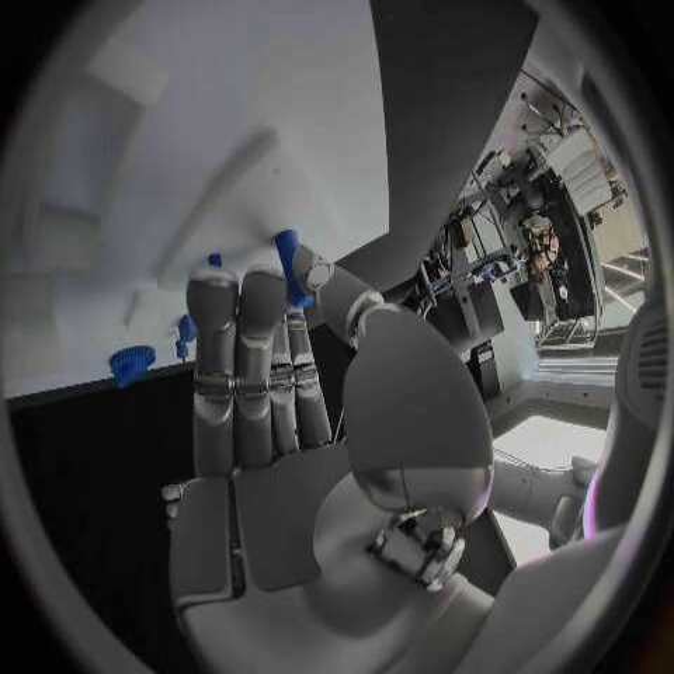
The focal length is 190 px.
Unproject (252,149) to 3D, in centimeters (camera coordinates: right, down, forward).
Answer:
(-3.4, -6.4, 6.1)

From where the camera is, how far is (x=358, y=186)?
0.113 m

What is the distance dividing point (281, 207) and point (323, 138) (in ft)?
0.134

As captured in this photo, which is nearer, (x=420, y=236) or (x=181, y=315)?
(x=181, y=315)

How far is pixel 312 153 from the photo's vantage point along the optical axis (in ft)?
0.253

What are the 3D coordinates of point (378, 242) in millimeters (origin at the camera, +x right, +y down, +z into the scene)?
(59, -94, 220)

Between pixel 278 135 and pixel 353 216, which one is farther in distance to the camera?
pixel 353 216

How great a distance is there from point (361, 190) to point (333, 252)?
0.251ft

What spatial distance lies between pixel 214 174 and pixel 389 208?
150mm

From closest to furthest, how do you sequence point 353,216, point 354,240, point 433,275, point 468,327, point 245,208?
point 245,208 → point 353,216 → point 354,240 → point 468,327 → point 433,275

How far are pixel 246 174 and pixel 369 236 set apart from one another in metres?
0.150

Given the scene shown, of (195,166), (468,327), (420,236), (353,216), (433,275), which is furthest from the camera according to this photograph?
(433,275)

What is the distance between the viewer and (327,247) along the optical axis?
17.7 centimetres

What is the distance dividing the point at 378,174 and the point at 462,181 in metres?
0.120

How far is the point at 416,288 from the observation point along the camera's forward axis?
1.387m

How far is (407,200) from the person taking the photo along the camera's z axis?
153mm

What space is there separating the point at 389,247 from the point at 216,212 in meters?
0.234

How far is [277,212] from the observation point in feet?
0.335

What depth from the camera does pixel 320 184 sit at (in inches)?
3.90

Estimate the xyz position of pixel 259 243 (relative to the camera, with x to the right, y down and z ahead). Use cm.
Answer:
(-5.0, -5.1, 11.9)

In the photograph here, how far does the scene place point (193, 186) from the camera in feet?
0.197

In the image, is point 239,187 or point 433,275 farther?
point 433,275

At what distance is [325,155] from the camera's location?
8.1 cm
